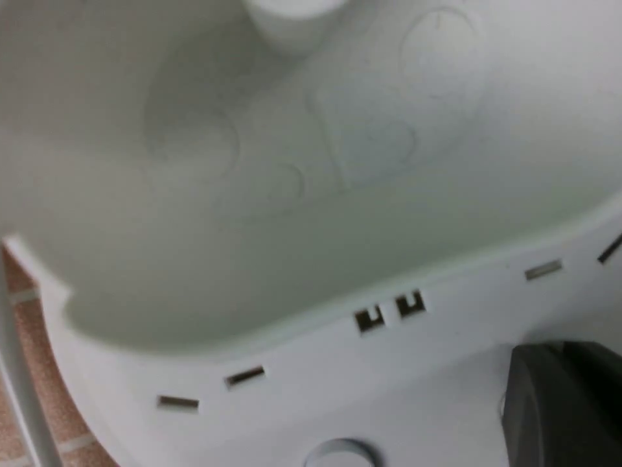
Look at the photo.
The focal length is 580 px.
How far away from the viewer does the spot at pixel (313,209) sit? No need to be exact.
About 11 cm.
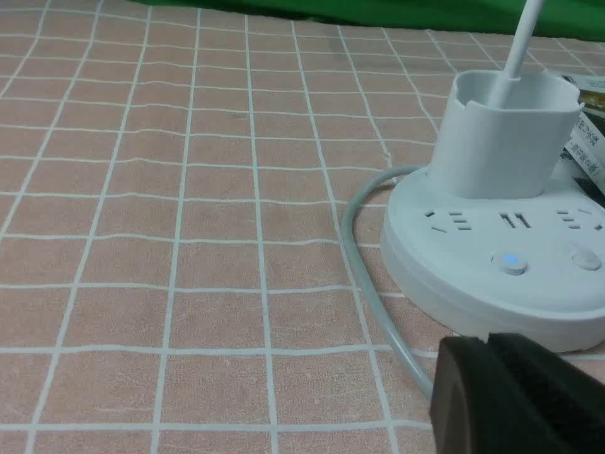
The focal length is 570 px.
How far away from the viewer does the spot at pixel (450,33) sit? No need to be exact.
About 63 cm.
